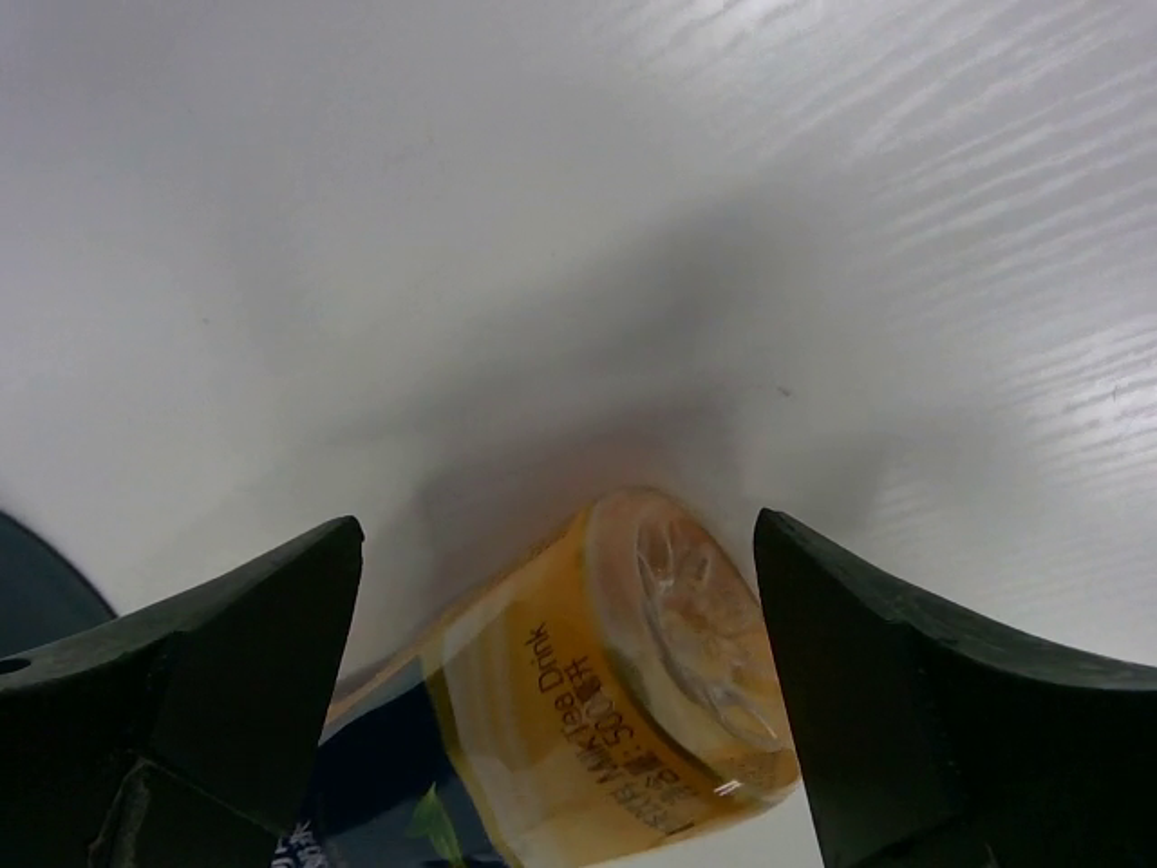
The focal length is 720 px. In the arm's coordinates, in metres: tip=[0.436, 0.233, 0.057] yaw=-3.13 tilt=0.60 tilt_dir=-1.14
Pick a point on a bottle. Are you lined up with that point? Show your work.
Bottle: at (588, 715)
Spot straight below the gripper: (557, 531)
Error right in the image ≈ 0.017 m
Error up in the image ≈ -0.013 m
Image right, in the arm's axes = (cos(yaw), sin(yaw)) = (cos(-3.13), sin(-3.13)) = (-1.000, -0.012)
Image up, in the arm's axes = (-sin(yaw), cos(yaw)) = (0.012, -1.000)
Move = error right × image right + error up × image up = 0.017 × (-1.000, -0.012) + (-0.013) × (0.012, -1.000) = (-0.017, 0.013) m
Goal = tip + move = (0.436, 0.233) + (-0.017, 0.013) = (0.419, 0.246) m
Length of the move = √((-0.017)² + 0.013²) = 0.021 m
Lined up (within 0.02 m)? 0.021 ≥ 0.02, so no
